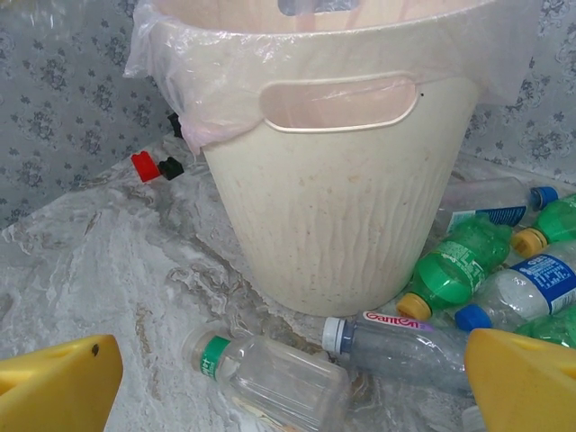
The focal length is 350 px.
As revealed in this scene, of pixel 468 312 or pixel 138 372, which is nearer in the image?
pixel 468 312

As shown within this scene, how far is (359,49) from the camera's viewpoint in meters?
0.17

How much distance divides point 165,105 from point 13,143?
0.29 metres

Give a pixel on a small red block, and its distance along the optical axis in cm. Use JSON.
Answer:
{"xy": [144, 166], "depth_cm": 60.7}

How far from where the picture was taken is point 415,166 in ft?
0.80

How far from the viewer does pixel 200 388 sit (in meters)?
0.34

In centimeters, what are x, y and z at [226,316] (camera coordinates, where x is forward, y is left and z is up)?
(40.2, 7.2, -11.5)

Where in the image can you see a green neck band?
[212,356]

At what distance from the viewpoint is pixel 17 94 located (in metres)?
0.55

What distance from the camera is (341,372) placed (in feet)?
0.96

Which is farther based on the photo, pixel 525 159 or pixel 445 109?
pixel 525 159

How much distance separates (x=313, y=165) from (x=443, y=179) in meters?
0.13

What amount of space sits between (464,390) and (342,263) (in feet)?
0.50

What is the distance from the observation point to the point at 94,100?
0.64 metres

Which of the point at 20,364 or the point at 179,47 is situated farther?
the point at 179,47

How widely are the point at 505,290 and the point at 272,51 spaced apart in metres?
0.32

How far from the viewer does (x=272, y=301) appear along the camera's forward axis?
41.1 cm

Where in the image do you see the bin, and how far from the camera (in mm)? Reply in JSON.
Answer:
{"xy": [351, 216], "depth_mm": 266}

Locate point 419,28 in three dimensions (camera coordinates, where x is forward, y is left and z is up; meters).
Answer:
(0.171, -0.064, 0.093)

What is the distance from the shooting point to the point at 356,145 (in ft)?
0.71

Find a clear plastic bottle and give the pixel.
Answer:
(405, 346)
